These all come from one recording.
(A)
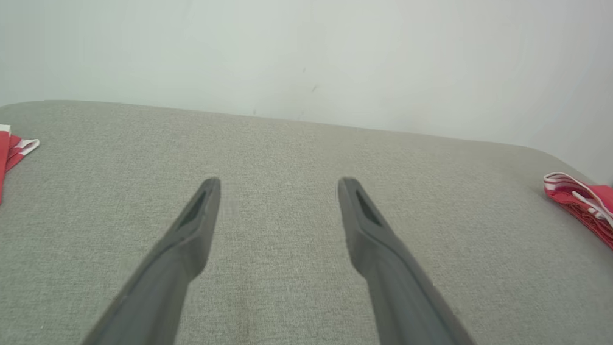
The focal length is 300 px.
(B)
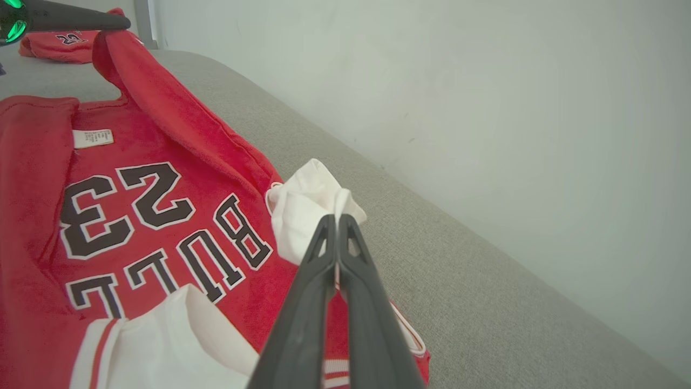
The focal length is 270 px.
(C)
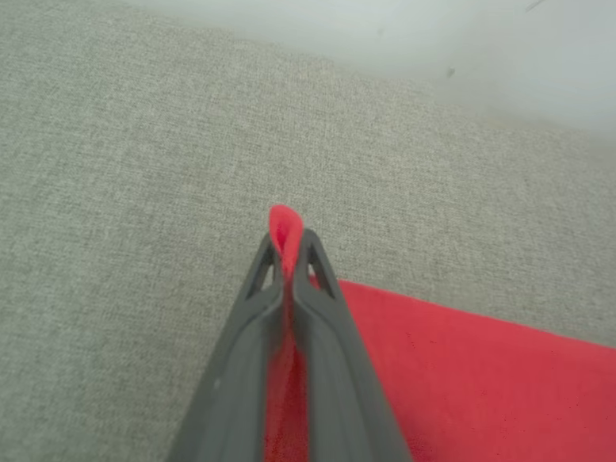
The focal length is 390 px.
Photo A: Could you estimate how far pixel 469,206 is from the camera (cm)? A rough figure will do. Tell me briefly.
Depth: 37 cm.

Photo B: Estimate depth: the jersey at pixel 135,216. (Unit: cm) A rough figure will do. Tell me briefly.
I'd estimate 20 cm.

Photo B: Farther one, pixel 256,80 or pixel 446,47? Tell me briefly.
I'd go with pixel 256,80.

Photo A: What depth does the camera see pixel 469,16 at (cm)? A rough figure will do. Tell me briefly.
Estimated at 63 cm.

